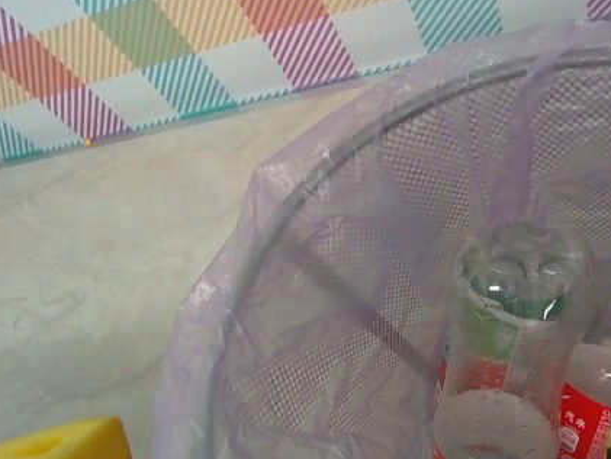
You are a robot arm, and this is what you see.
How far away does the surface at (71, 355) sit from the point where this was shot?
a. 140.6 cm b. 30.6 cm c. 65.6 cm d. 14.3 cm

c

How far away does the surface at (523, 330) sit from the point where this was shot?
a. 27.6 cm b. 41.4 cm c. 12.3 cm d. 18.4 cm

a

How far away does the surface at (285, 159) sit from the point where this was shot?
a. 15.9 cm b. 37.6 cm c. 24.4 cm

c

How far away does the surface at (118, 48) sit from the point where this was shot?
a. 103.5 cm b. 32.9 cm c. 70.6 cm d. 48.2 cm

c

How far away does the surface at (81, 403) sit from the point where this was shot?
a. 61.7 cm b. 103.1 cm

a

